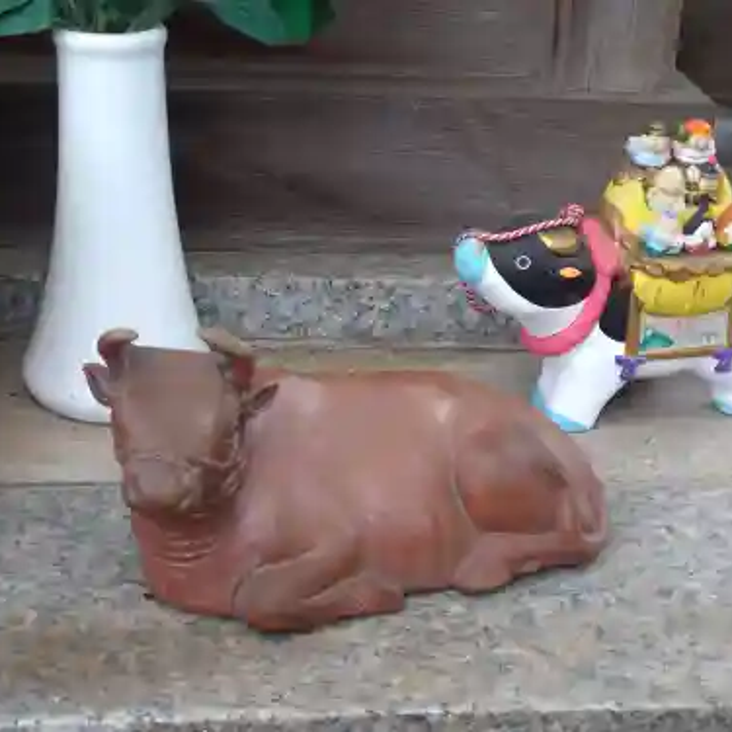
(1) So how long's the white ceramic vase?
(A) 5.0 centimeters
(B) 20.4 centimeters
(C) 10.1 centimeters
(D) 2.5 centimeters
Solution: B
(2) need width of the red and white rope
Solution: 0.5 centimeters
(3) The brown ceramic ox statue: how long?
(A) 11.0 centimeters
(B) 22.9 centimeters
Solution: B
